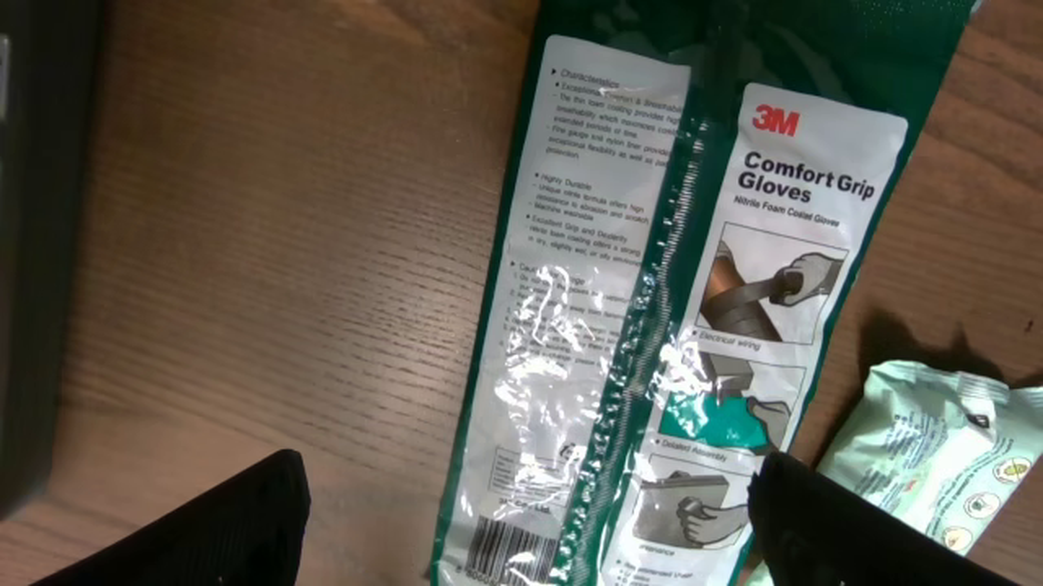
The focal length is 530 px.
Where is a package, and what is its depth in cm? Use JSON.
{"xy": [722, 114], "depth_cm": 17.7}
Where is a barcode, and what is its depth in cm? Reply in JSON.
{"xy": [509, 554], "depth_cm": 22.9}
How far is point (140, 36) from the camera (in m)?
0.191
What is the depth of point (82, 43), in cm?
18.3
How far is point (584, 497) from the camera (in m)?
0.217
